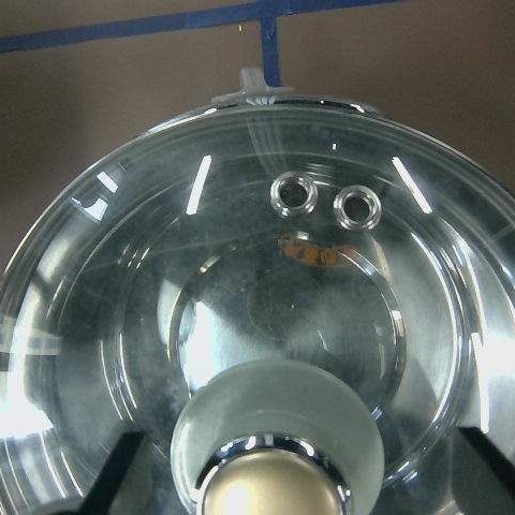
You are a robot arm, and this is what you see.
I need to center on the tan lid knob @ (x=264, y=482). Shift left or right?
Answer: The tan lid knob @ (x=264, y=482)? left.
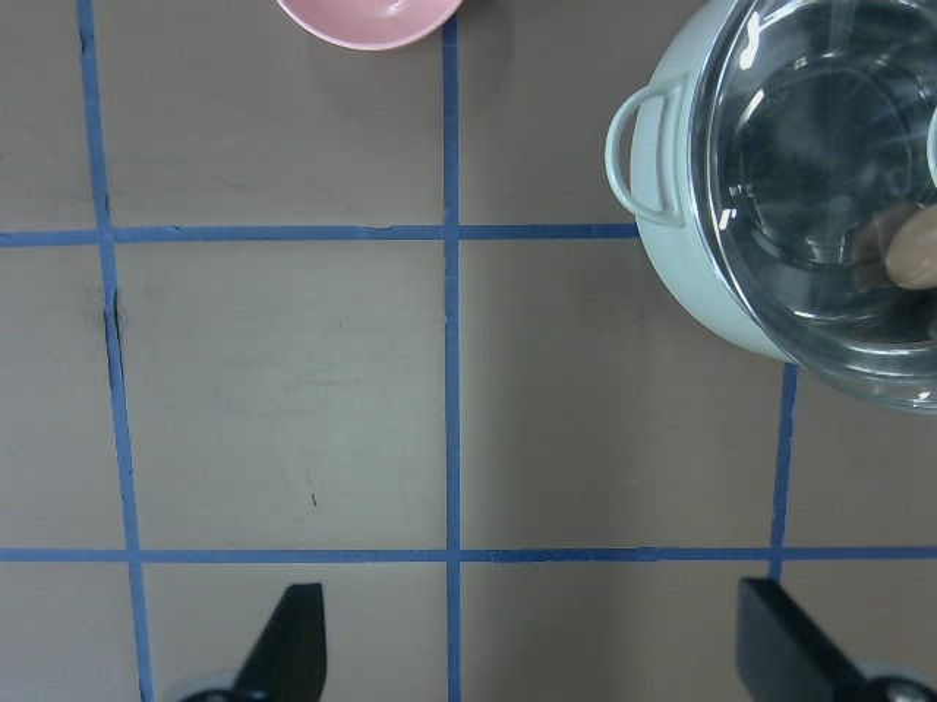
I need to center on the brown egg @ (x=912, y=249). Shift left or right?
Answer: The brown egg @ (x=912, y=249)? right.
